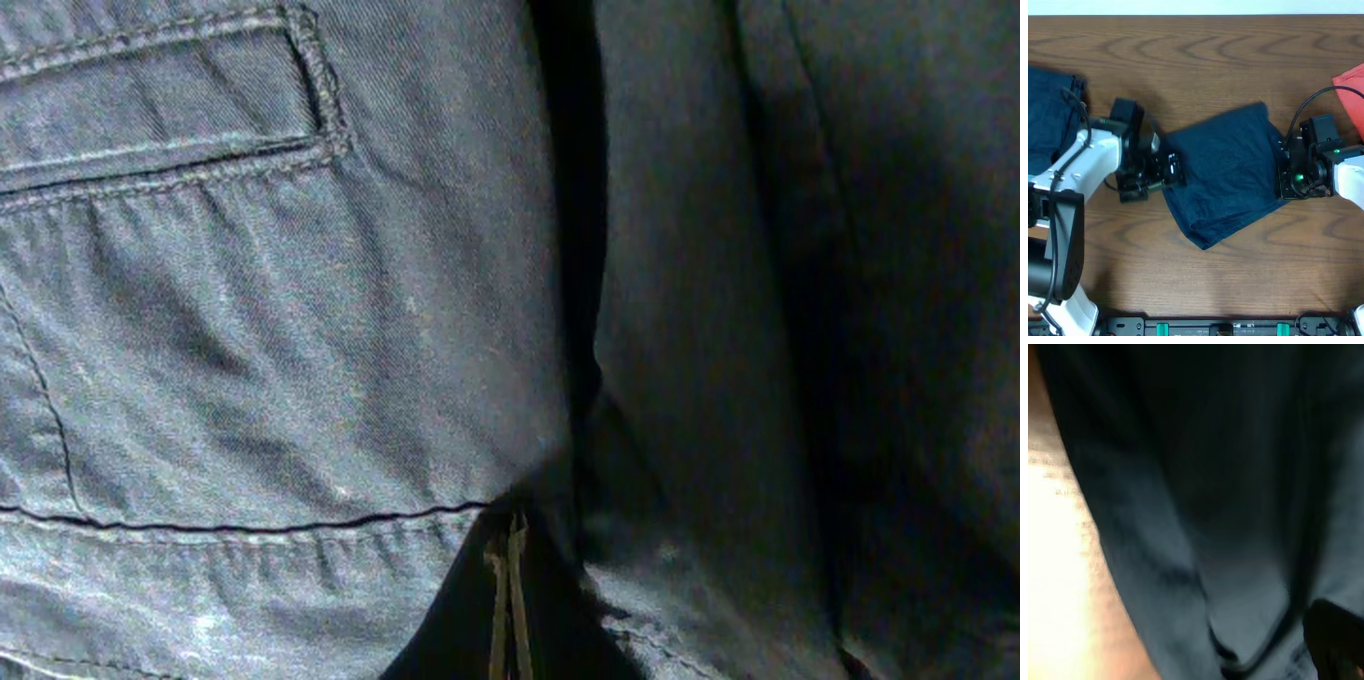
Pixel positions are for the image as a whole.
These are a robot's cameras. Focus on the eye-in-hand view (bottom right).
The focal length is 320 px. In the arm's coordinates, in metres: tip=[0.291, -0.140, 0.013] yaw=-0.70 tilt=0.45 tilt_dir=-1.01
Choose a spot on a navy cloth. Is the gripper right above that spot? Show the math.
Navy cloth: pixel (1250, 473)
Going straight down, the gripper lands at: (1123, 565)
Error right in the picture ≈ 0.049 m
Error up in the picture ≈ 0.026 m
Picture right, in the arm's axes = (cos(yaw), sin(yaw)) = (cos(-0.70), sin(-0.70)) = (0.765, -0.644)
Picture up, in the arm's axes = (-sin(yaw), cos(yaw)) = (0.644, 0.765)
Move = error right × picture right + error up × picture up = 0.049 × (0.765, -0.644) + 0.026 × (0.644, 0.765) = (0.054, -0.012) m
Target = tip + move = (0.291, -0.140) + (0.054, -0.012) = (0.345, -0.152) m
Distance to move = √(0.054² + (-0.012)²) = 0.055 m
Lined up (within 0.02 m)? 0.055 ≥ 0.02, so no
